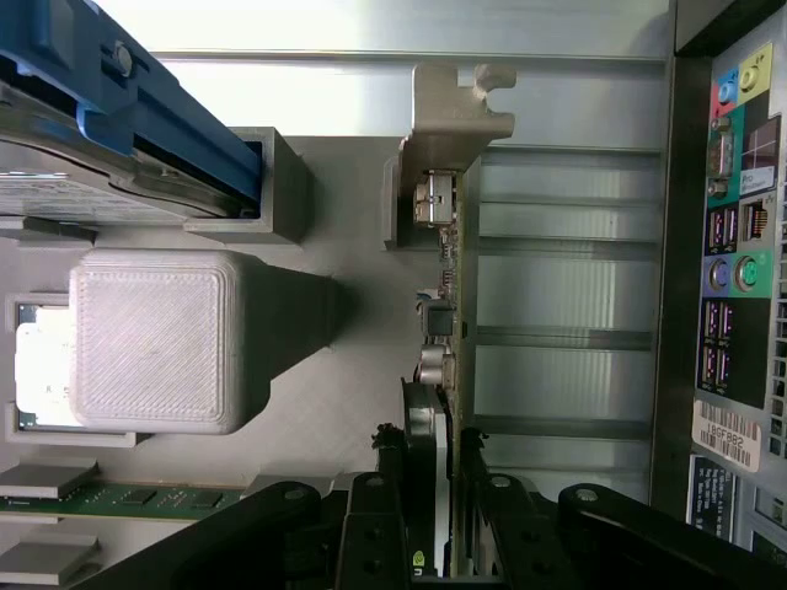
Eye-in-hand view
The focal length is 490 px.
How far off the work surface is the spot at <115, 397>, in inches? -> 5.6
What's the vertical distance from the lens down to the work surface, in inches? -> 8.4
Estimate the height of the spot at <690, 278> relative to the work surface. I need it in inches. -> 0.7
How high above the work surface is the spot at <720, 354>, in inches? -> 1.2
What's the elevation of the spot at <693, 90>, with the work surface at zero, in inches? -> 0.7
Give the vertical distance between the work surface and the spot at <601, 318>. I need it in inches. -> 0.0
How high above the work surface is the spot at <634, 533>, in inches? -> 5.0
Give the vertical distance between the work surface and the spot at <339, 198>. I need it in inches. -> 0.0
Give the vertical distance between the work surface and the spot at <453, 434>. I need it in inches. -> 3.1
